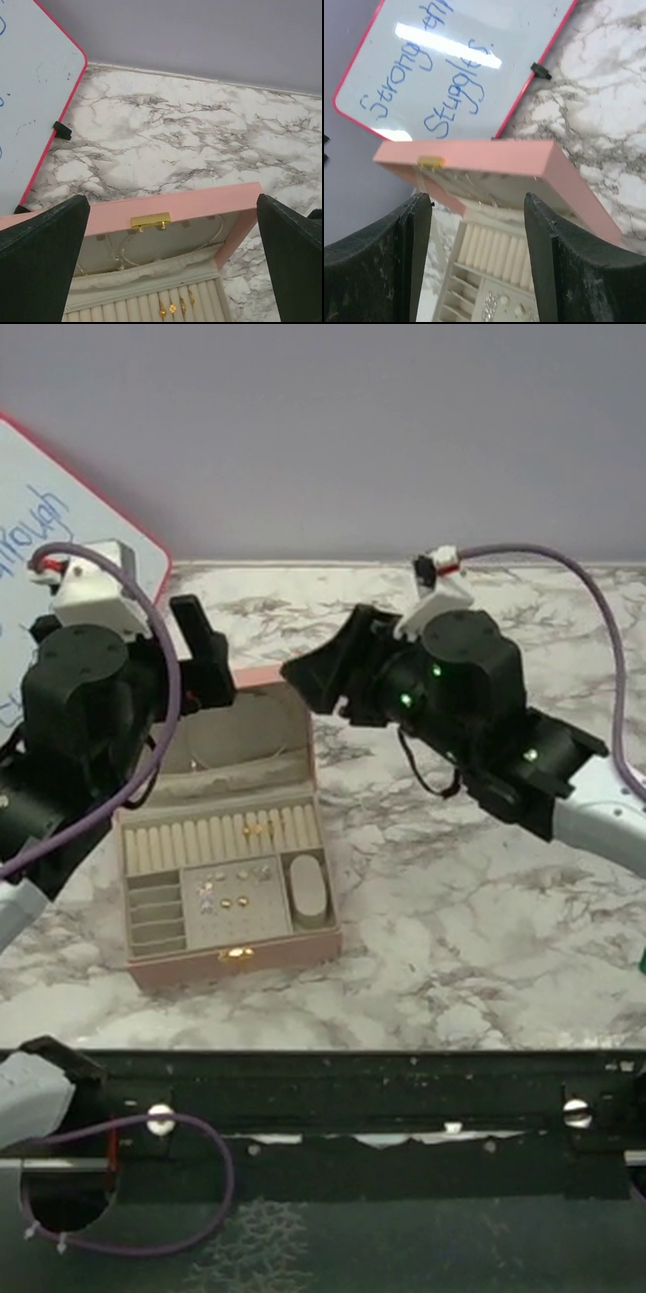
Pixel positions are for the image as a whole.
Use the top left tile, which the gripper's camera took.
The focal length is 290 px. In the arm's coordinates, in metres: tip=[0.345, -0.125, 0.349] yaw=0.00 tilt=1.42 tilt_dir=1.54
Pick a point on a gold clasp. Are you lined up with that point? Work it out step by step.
Gold clasp: pixel (151, 220)
Going straight down, the gripper lands at: (130, 276)
Error right in the picture ≈ 0.003 m
Error up in the picture ≈ 0.024 m
Picture right, in the arm's axes = (cos(yaw), sin(yaw)) = (cos(0.00), sin(0.00)) = (1.000, 0.000)
Picture up, in the arm's axes = (-sin(yaw), cos(yaw)) = (0.000, 1.000)
Move = error right * picture right + error up * picture up = 0.003 * (1.000, 0.000) + 0.024 * (0.000, 1.000) = (0.003, 0.024) m
Target = tip + move = (0.345, -0.125) + (0.003, 0.024) = (0.348, -0.101) m
Distance to move = sqrt(0.003^2 + 0.024^2) = 0.024 m
Lined up (within 0.02 m)? 0.024 >= 0.02, so no
